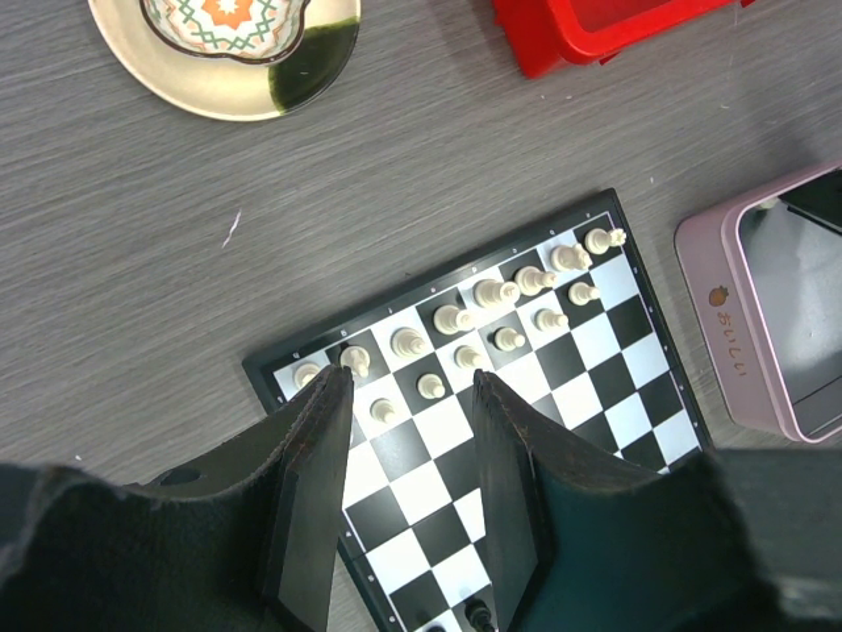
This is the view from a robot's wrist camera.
Input: Is the pink tin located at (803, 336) right of the gripper or left of it?
Output: right
Input: Distance, please: fingertips to the black-and-white chequered board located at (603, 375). (Unit: centimeters)
Output: 25.6
Input: Would moving the gripper 43 cm in its pointing direction leave it still before the pink tin?
Output: nope
Input: In 3D, how far are the fingertips from the patterned dish located at (250, 32), in centimeters?
Output: 26.4
